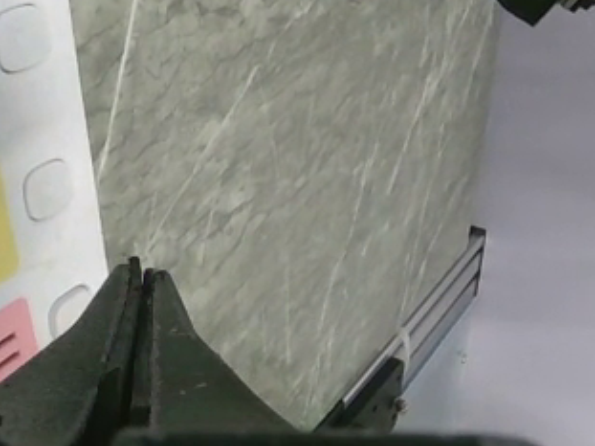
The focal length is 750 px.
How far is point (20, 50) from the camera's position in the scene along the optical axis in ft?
0.556

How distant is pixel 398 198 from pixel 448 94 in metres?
0.087

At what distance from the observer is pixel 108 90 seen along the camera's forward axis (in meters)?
0.243

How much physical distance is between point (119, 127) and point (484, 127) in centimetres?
45.3

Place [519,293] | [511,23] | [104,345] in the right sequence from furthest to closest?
1. [519,293]
2. [511,23]
3. [104,345]

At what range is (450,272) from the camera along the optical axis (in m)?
0.682

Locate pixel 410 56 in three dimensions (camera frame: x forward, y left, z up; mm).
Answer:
(464, -66, 101)

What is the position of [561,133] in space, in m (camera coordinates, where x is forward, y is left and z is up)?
(0.652, -0.213, 0.075)

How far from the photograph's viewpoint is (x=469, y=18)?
538 mm

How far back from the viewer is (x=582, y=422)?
2.543 ft

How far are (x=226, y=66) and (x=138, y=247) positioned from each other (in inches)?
3.20

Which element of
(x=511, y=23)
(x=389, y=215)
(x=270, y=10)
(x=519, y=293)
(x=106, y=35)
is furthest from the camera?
(x=519, y=293)

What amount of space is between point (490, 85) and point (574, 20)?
0.076 metres

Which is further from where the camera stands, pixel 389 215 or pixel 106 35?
pixel 389 215

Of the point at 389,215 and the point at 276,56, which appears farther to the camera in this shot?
the point at 389,215

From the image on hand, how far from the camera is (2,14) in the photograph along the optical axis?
16.2 cm

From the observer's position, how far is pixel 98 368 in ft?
0.296

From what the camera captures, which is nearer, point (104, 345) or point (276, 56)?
point (104, 345)

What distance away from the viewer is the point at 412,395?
0.670 meters

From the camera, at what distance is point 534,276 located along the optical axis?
730mm

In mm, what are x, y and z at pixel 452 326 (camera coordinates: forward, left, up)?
(725, -139, -94)

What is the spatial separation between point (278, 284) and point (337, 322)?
3.95 inches

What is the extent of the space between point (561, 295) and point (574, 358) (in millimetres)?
68
